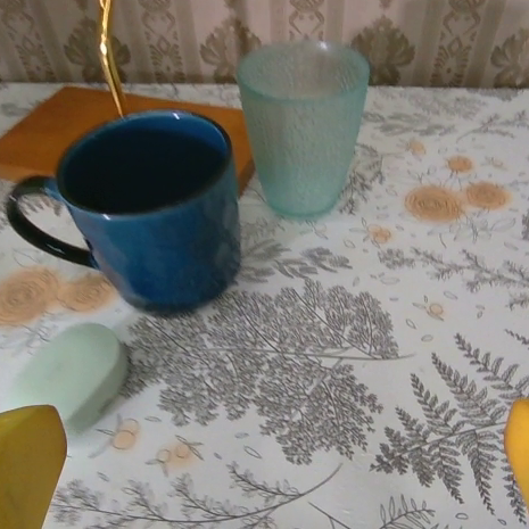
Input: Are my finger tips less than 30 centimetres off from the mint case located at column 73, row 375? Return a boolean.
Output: true
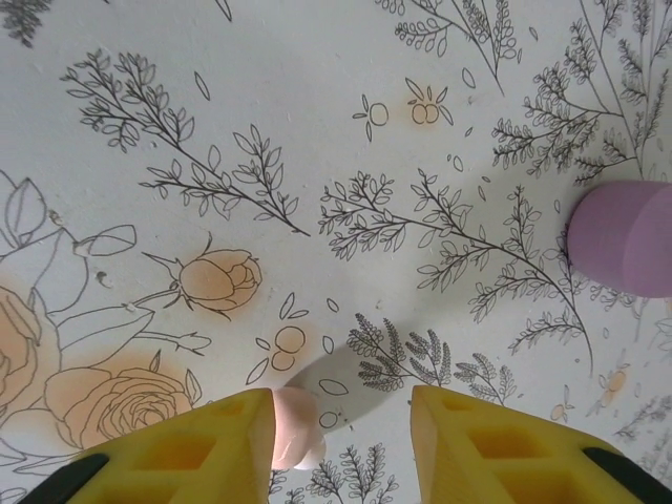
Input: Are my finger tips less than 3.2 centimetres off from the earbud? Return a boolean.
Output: true
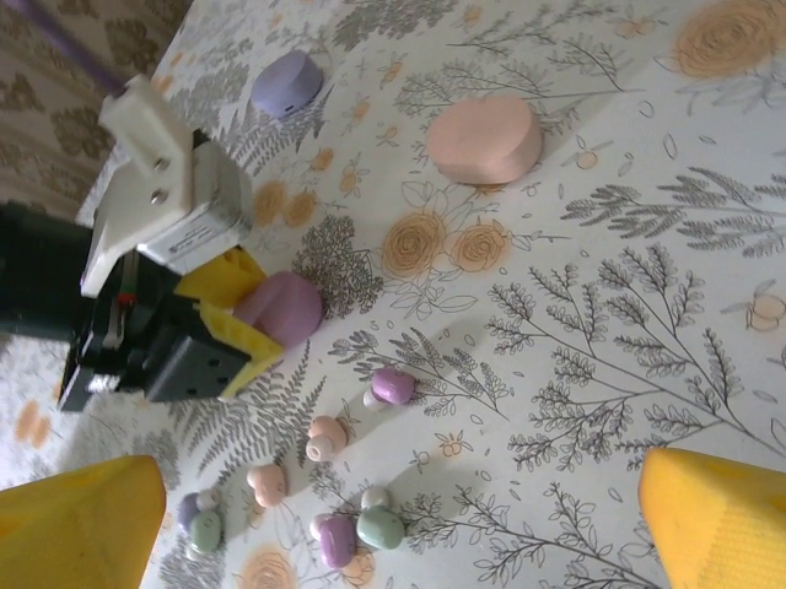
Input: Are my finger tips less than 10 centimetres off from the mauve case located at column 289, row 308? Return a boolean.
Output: false
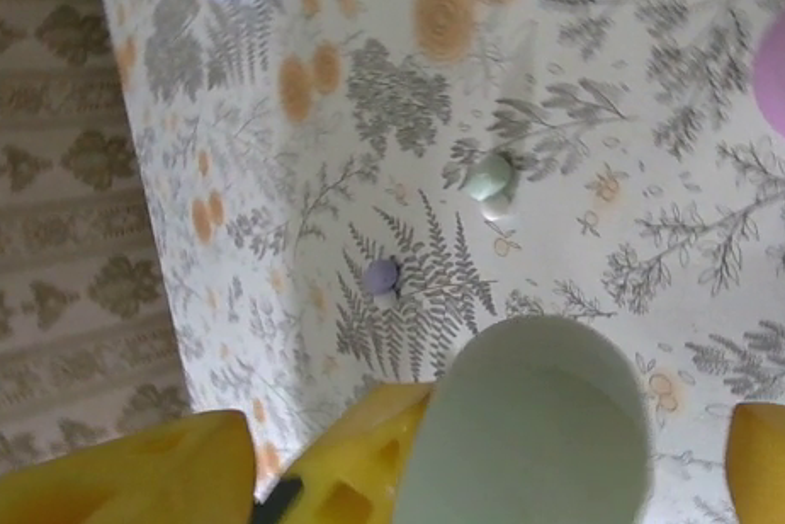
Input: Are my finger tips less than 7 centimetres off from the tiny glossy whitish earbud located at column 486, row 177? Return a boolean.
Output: false
